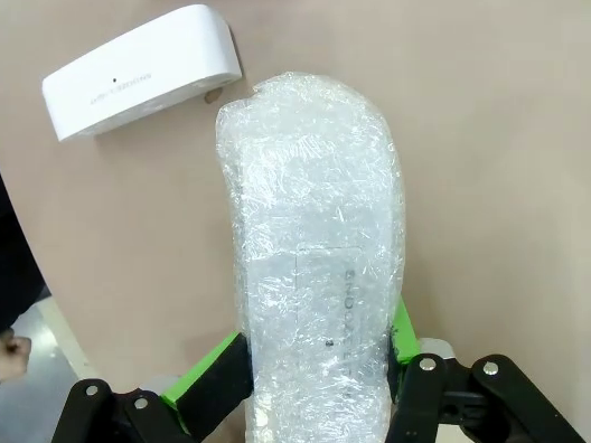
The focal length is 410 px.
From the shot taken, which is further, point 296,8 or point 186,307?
point 186,307

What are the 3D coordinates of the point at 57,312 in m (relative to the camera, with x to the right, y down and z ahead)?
(-0.994, 0.390, 1.466)

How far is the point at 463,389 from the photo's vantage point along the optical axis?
9.3 centimetres

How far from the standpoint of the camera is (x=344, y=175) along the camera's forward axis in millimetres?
115

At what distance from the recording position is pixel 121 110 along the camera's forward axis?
23.1 centimetres

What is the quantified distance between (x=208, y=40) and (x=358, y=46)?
0.113 m

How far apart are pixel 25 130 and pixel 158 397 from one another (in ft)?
1.100

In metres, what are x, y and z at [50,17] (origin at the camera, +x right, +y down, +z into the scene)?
(-0.222, -0.184, 0.286)

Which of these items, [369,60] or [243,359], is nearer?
[243,359]

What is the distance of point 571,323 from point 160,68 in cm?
40.0

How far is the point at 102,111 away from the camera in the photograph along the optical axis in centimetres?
23.2

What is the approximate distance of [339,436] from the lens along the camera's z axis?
5.16 inches

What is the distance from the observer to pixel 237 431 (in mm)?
376

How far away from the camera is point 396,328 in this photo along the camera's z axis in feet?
0.410

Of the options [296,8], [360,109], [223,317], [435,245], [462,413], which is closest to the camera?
[462,413]

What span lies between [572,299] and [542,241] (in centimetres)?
7.3

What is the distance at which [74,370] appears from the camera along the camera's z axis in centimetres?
154.8

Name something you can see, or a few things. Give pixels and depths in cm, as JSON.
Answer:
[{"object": "unwrapped clock", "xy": [138, 68], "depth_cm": 22.2}]
